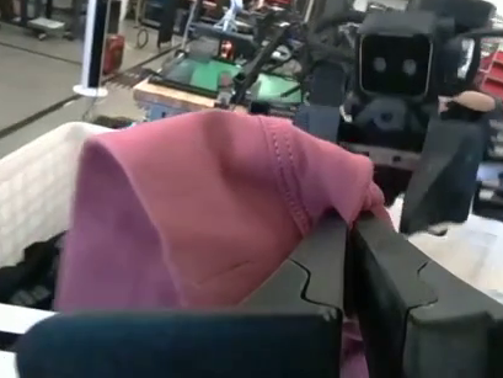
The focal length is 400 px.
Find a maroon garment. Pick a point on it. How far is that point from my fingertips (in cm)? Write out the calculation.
Where the fingertips would meet: at (349, 229), depth ~ 11.0 cm
Maroon garment: at (316, 201), depth ~ 10.6 cm
Ahead = object depth - fingertip depth = 10.6 - 11.0 = -0.4 cm
Right of the fingertips ~ -0.9 cm
Down from the fingertips ~ -0.8 cm
Distance = sqrt(ahead**2 + right**2 + down**2) = sqrt((-0.4)**2 + (-0.9)**2 + (-0.8)**2) = 1.3 cm
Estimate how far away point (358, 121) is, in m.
0.256
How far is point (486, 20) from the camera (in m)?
0.285
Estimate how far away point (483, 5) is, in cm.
28.2
